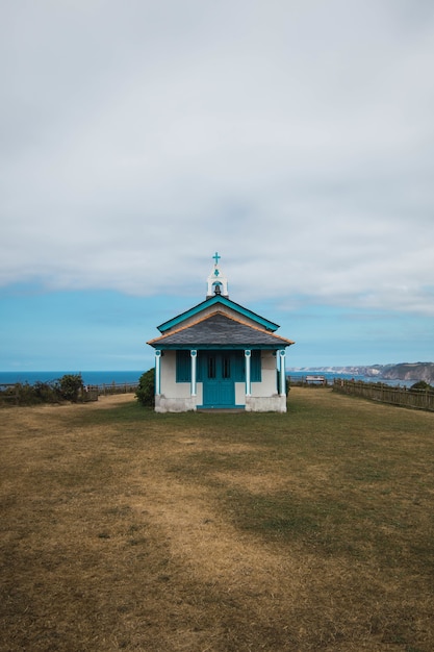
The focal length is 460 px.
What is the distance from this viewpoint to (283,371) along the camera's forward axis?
21.3 metres

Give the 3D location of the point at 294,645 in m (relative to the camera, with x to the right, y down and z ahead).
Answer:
(0.69, 2.84, 4.13)

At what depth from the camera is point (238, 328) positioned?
22641mm

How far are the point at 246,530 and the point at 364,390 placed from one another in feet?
87.0

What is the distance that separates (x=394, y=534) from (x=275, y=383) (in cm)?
1585

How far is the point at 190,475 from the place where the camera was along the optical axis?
9906 mm

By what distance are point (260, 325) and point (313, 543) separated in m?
18.7

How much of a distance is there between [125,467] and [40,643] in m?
6.52

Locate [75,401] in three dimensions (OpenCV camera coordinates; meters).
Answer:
(-8.84, 4.71, 29.00)

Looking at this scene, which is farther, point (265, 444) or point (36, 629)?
point (265, 444)

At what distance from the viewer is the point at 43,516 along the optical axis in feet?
24.4

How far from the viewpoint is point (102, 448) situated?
1292 centimetres

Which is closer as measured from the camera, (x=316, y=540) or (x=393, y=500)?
(x=316, y=540)

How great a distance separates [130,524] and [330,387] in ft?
137

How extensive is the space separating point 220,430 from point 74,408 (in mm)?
11838

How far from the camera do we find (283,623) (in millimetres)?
4473

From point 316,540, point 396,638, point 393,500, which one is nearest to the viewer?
point 396,638

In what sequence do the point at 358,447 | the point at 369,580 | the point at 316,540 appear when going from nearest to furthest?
1. the point at 369,580
2. the point at 316,540
3. the point at 358,447

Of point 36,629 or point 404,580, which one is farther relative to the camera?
point 404,580

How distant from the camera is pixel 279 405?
68.8ft

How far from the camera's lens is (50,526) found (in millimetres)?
6973

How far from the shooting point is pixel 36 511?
7.64 metres

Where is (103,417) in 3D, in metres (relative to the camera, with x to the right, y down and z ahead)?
(-4.98, 4.00, 20.39)
